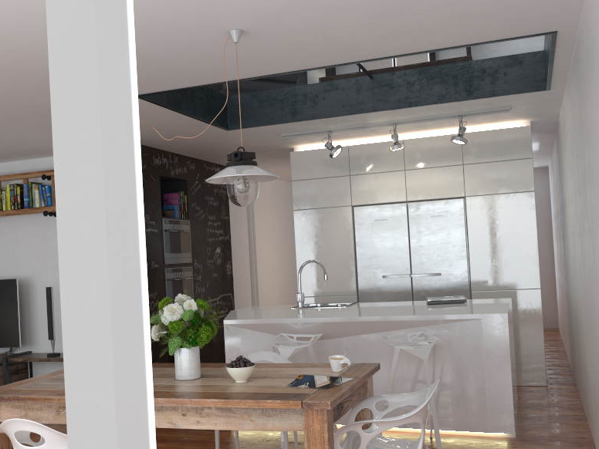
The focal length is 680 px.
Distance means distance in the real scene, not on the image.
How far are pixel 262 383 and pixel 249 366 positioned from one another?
10cm

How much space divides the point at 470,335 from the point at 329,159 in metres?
2.90

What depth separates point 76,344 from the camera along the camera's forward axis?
39.7 inches

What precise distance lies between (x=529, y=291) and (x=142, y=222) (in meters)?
5.90

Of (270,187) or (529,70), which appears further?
(270,187)

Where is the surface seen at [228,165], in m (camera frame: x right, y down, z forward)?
(-0.36, -0.30, 3.44)

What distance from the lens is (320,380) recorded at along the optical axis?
3166 mm

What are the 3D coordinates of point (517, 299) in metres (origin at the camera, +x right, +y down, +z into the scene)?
(2.06, 0.71, 6.47)

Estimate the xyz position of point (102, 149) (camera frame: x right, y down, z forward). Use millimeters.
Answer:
(-289, -110, 1001)

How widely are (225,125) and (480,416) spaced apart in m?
3.21

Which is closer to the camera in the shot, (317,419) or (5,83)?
(317,419)

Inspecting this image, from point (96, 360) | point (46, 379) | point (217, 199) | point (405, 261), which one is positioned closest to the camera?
point (96, 360)

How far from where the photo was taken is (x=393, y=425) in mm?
3073

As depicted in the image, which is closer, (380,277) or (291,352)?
(291,352)

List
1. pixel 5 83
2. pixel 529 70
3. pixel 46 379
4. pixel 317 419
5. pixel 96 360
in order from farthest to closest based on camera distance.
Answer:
1. pixel 529 70
2. pixel 5 83
3. pixel 46 379
4. pixel 317 419
5. pixel 96 360

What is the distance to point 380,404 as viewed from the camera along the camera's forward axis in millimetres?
4993

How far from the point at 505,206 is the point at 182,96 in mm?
3212

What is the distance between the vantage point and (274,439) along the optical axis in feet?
16.4

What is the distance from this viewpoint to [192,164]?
7629mm

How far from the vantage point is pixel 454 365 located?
189 inches

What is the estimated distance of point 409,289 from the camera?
6812 mm

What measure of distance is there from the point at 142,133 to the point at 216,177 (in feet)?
9.83

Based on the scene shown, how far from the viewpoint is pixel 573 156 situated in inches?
189
